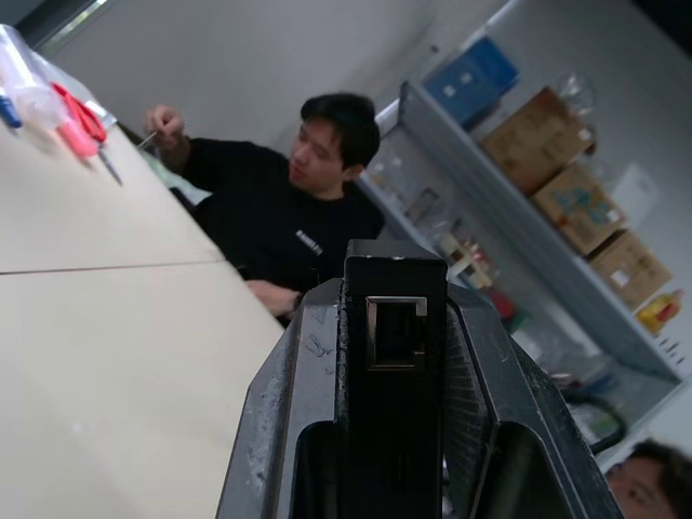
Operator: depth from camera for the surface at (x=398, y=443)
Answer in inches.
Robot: 3
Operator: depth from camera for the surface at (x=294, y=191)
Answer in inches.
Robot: 38
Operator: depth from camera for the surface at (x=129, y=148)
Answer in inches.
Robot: 27
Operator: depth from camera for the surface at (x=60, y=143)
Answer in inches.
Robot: 18
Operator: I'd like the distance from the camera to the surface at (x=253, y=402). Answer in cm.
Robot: 7
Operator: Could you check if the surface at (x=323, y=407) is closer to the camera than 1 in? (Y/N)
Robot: N
